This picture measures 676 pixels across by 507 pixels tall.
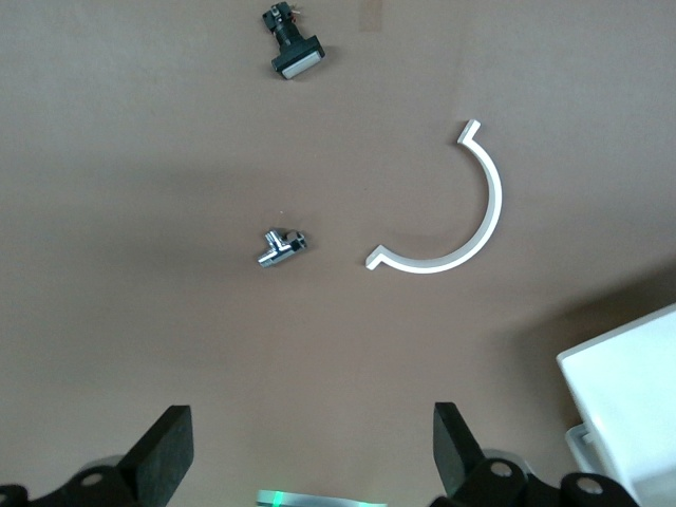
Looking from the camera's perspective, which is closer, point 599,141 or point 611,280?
point 599,141

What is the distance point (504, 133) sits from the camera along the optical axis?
1.429 ft

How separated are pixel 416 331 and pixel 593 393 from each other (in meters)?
0.204

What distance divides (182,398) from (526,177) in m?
0.522

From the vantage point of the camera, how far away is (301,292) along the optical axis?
1.653 ft

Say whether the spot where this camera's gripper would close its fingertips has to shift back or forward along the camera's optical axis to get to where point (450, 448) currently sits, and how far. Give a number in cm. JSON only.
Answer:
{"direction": "back", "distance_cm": 4.0}

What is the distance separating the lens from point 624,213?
45.7 cm

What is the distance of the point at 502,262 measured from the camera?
48.2 cm

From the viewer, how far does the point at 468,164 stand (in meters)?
0.447

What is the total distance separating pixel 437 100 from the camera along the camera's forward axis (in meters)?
0.428

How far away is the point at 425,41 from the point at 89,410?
0.641m

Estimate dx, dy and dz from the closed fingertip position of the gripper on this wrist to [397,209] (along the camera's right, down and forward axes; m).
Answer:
(0.074, -0.117, 0.302)

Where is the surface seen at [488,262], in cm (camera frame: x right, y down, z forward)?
(17.4, 0.5, 48.2)

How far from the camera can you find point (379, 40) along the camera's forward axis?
412mm

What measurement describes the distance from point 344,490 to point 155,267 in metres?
0.419

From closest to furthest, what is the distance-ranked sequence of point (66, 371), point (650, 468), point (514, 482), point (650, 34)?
point (514, 482), point (650, 34), point (650, 468), point (66, 371)

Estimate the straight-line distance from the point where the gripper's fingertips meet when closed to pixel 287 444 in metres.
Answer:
0.467

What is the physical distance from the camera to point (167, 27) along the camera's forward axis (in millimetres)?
415

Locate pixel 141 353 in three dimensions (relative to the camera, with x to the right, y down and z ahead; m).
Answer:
(-0.267, 0.127, 0.542)

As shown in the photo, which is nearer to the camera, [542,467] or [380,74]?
[380,74]

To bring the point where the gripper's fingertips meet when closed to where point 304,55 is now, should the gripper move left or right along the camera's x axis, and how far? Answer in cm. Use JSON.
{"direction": "left", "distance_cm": 2.5}

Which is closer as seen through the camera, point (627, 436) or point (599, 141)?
point (599, 141)

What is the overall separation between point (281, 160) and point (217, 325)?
227mm

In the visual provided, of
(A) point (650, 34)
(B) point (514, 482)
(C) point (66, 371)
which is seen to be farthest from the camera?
(C) point (66, 371)

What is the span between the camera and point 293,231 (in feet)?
1.568

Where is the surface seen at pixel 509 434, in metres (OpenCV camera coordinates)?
(0.232, 0.243, 0.560)

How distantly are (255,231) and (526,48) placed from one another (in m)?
0.348
